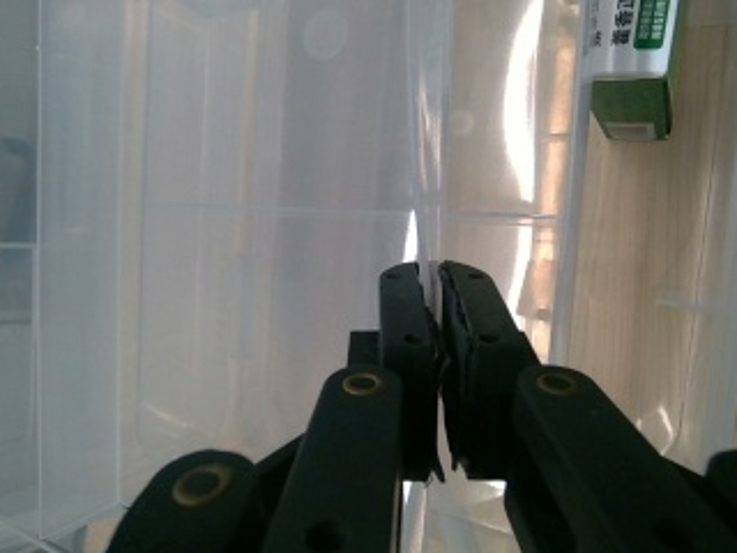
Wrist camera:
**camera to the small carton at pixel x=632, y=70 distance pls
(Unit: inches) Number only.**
6.1

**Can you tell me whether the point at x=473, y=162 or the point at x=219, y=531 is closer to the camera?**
point at x=219, y=531

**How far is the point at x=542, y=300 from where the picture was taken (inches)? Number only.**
10.3

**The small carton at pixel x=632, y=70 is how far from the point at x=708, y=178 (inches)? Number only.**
4.0

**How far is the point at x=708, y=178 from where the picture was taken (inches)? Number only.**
8.8

